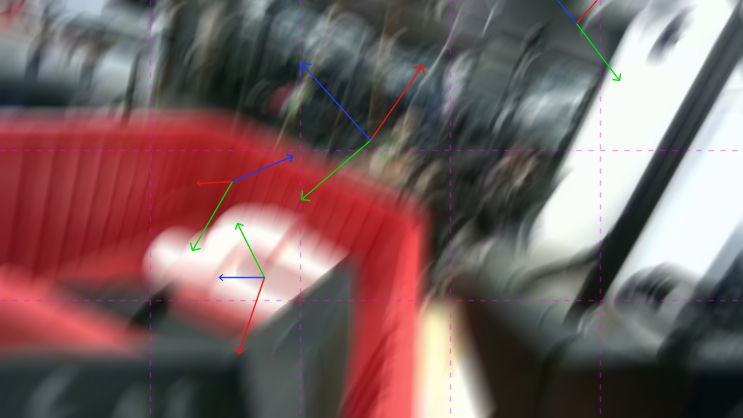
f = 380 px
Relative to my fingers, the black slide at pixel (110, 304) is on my left.
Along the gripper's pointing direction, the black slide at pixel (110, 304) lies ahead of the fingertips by twenty-five centimetres.
